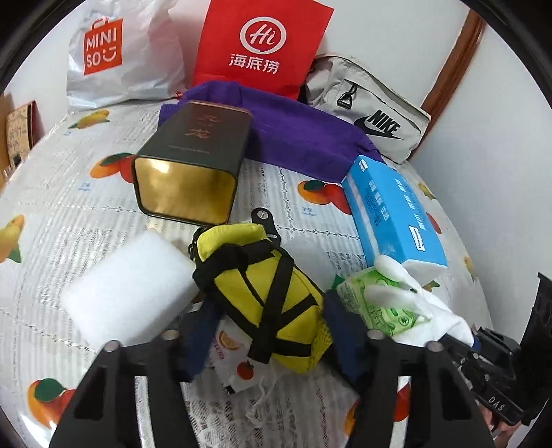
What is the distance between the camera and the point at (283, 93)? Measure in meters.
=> The camera is 0.367 m from the point at (283, 93).
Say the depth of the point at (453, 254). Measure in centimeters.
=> Its depth is about 30.7 cm.
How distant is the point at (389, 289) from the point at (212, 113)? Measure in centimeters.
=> Around 21.1 cm.
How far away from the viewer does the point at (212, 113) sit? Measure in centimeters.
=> 16.8 cm.
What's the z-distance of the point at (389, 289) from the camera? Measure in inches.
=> Maybe 5.2 in.
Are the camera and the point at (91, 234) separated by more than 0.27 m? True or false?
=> False
